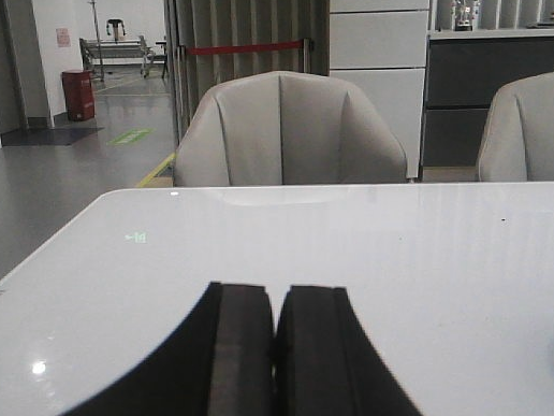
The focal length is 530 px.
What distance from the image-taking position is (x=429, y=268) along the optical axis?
0.598 m

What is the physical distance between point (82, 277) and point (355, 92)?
774 millimetres

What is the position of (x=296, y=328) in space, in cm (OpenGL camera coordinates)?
(0.4, -2.2, -9.8)

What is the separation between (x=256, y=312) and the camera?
10.7 centimetres

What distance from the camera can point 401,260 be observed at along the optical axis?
2.028 ft

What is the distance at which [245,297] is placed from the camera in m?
0.112

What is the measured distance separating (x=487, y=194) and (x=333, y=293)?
31.45 inches

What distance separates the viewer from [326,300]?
0.110 m

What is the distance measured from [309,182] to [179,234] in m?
0.520

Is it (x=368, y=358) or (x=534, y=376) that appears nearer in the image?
(x=368, y=358)

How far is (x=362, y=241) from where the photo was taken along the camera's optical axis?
0.677 metres

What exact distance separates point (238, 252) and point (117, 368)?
0.244 metres

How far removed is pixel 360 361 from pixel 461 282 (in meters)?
0.512

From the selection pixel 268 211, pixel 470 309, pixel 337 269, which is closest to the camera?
pixel 470 309

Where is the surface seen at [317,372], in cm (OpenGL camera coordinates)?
(0.6, -2.6, -8.5)

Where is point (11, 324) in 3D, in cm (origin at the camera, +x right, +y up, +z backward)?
(-25.7, -11.2, -51.6)

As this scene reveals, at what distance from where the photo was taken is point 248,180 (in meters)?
1.171

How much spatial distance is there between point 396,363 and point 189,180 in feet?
2.357

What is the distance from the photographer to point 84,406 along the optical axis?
0.241 ft

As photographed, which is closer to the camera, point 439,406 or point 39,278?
point 439,406

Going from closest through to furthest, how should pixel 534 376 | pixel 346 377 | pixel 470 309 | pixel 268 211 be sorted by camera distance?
pixel 346 377
pixel 534 376
pixel 470 309
pixel 268 211

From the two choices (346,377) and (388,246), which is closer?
(346,377)

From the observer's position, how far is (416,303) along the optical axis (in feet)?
1.721
